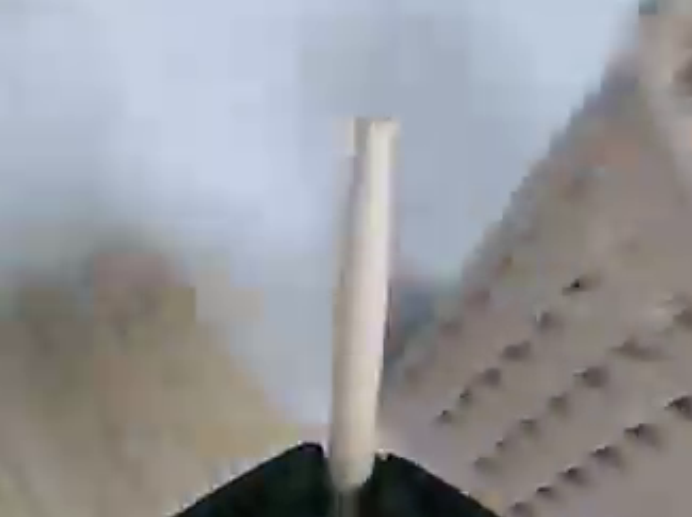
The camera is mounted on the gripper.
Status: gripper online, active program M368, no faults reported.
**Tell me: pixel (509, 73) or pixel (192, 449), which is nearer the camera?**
pixel (192, 449)

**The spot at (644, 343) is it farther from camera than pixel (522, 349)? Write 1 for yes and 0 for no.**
0

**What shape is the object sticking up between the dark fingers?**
Long, thin and straight, like a stick.

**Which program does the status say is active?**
M368

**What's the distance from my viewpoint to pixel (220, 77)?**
30.9 cm

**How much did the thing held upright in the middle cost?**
I can't tell its price from a photo.

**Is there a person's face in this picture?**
No, there isn't.

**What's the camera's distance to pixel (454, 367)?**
24.8 cm

